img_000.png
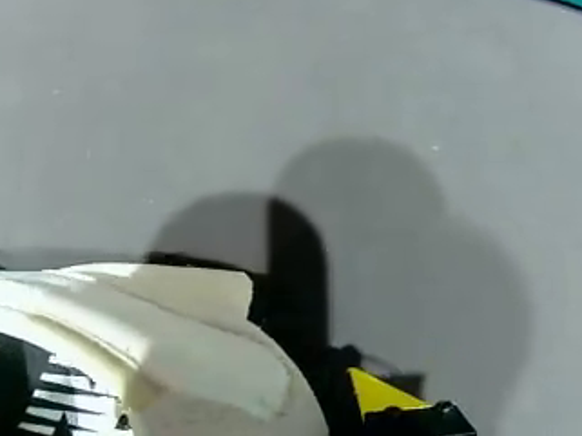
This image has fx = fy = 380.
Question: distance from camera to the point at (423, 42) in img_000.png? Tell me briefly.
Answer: Roughly 0.160 m.

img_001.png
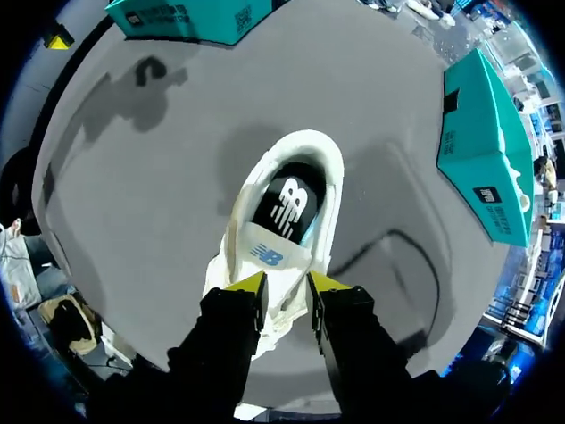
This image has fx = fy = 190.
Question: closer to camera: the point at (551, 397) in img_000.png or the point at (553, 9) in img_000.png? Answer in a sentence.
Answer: The nearer one is the point at (551, 397) in img_000.png.

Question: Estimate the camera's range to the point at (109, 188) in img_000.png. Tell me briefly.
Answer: Estimated at 0.149 m.

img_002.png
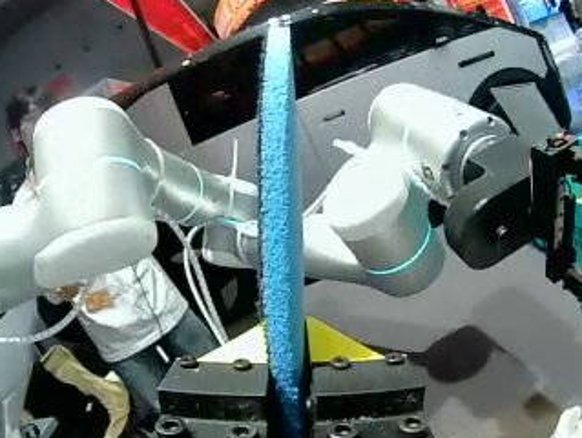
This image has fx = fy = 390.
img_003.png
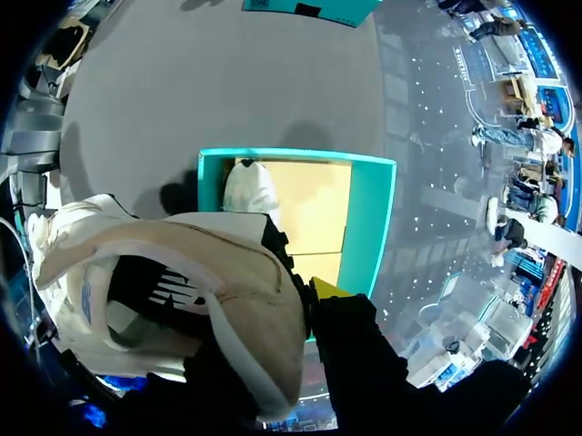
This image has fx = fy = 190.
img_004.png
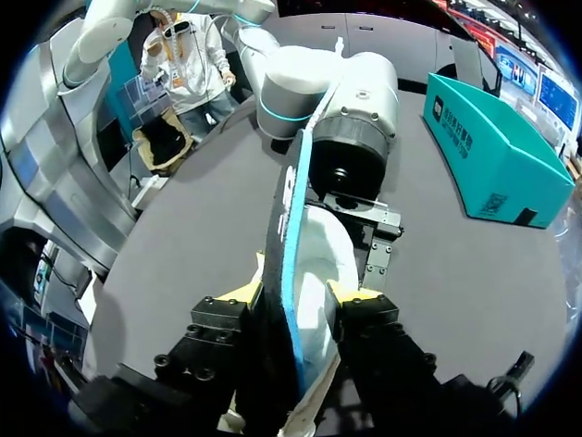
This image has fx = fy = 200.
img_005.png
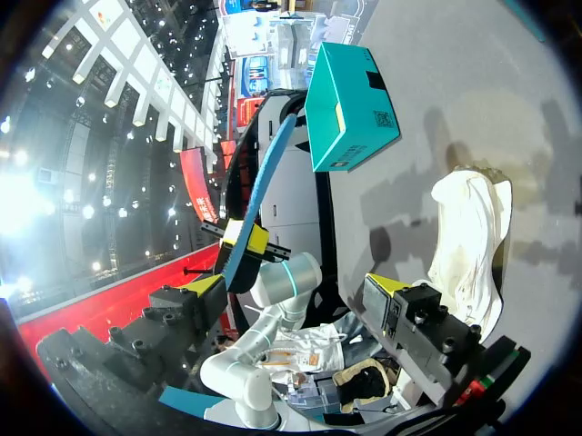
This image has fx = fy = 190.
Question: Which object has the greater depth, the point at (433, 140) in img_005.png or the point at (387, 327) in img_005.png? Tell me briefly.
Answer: Looks like the point at (433, 140) in img_005.png.

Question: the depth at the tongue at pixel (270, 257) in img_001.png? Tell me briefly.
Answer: 0.137 m from the camera.

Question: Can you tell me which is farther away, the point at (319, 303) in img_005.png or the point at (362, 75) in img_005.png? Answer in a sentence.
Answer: The point at (319, 303) in img_005.png is the farther one.

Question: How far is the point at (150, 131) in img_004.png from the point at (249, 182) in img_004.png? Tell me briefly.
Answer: Approximately 1.879 m.

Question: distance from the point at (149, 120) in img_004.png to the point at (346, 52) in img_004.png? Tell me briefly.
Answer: 2.254 m

